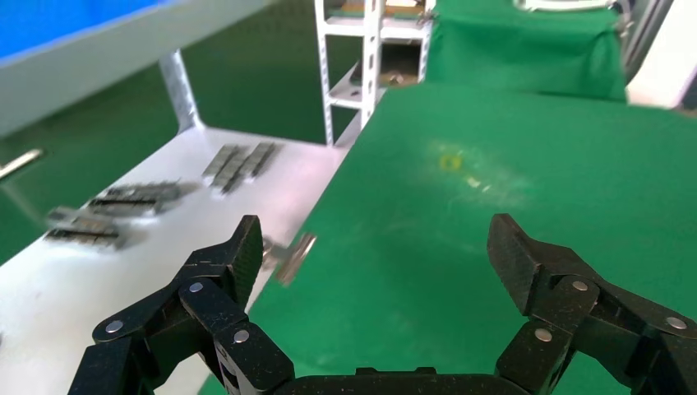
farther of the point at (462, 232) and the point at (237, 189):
The point at (237, 189).
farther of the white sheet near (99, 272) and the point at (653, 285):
The white sheet near (99, 272).
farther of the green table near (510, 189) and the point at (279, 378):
The green table near (510, 189).
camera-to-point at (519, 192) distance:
20 inches.
